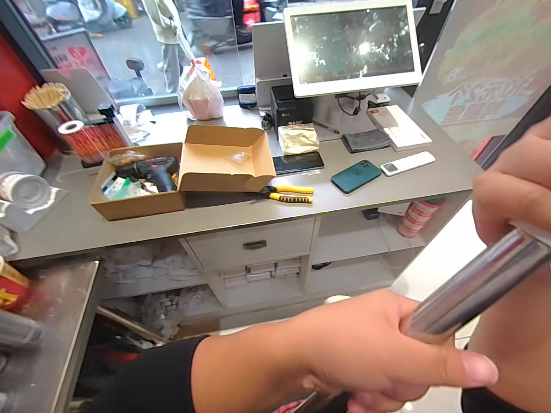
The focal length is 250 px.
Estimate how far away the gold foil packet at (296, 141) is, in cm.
80.3
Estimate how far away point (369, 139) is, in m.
0.82
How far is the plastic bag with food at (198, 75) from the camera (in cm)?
89.6
